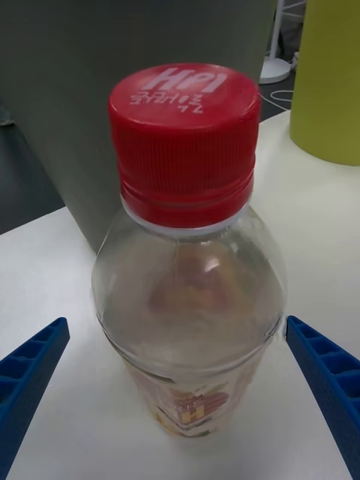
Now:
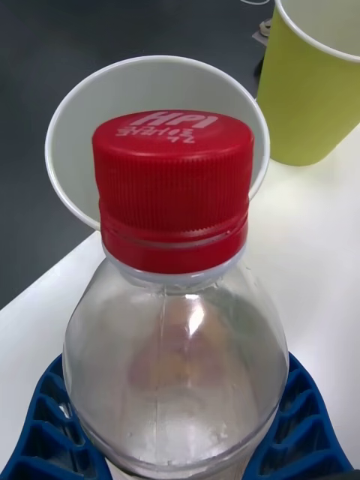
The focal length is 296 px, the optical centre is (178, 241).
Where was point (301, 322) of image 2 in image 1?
out of view
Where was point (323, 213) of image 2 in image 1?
out of view
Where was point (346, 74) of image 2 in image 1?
out of view
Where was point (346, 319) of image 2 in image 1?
out of view
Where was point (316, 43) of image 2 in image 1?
out of view
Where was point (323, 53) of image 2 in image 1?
out of view
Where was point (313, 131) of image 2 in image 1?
out of view
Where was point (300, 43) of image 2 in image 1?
out of view
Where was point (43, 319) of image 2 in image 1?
out of view
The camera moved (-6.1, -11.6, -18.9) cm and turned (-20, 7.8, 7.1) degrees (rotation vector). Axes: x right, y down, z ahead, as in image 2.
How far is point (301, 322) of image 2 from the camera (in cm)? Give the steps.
Same point in image 1: out of view, so can't triangulate
Depth: about 43.7 cm
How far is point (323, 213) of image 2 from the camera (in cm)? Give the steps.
Same point in image 1: out of view, so can't triangulate
Depth: about 50.2 cm
